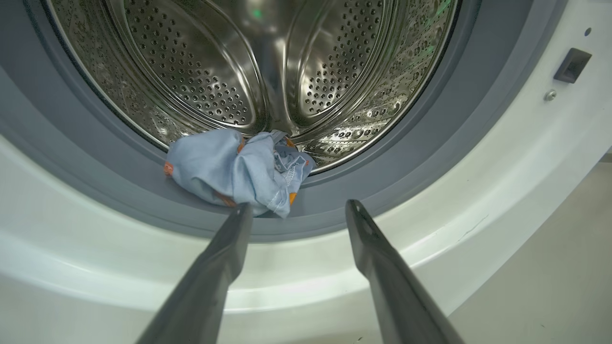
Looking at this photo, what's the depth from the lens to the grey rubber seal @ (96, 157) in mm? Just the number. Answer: 142
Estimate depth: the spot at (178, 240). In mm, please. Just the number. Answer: 174
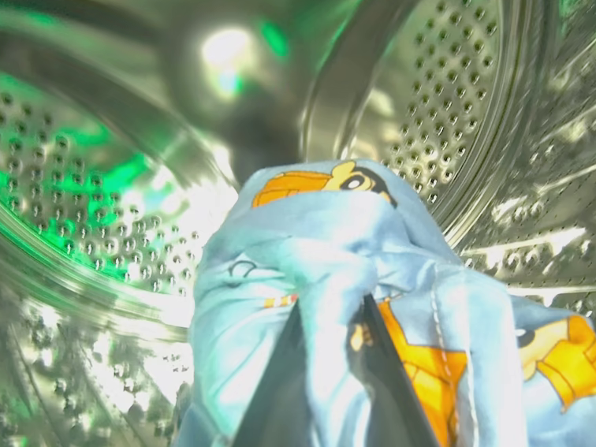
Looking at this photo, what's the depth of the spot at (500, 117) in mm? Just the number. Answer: 323
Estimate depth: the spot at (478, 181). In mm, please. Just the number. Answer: 350
